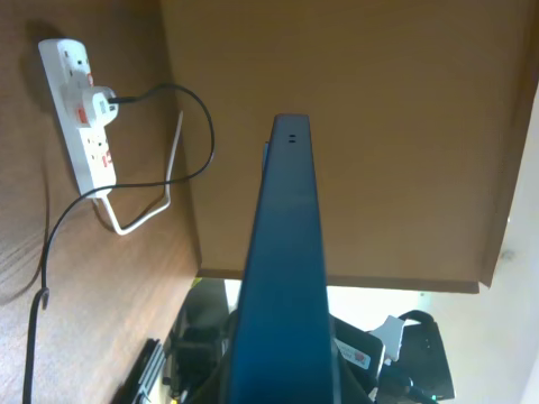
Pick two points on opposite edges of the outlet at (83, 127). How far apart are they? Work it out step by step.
True size ≈ 19.1 cm
Endpoints: (59, 39), (99, 185)
Size in the image = √((99 - 59)² + (185 - 39)²) = 151 px
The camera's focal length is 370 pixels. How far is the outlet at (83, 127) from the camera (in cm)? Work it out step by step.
Depth = focal length × true size / size in the image = 370 × 19.1 / 151 = 46.8 cm
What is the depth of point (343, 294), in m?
2.58
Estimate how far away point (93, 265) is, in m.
0.54
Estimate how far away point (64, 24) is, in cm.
47.6
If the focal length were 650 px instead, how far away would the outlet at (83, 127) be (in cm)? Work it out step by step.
Depth = focal length × true size / size in the image = 650 × 19.1 / 151 = 82.2 cm
